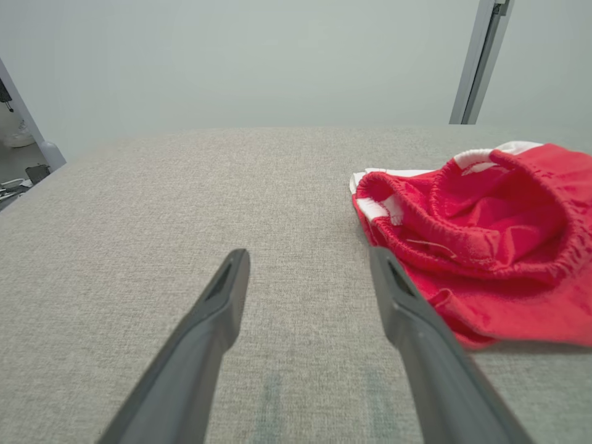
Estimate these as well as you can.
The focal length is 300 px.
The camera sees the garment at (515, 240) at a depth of 15.2 centimetres.
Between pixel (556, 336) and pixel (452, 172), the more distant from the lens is pixel (452, 172).
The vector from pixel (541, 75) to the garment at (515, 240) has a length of 68.2 centimetres.
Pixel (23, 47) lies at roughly 64.5 centimetres from the camera.
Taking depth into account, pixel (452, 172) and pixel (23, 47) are 87.0 centimetres apart.
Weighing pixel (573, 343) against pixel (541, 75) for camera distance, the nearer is pixel (573, 343).
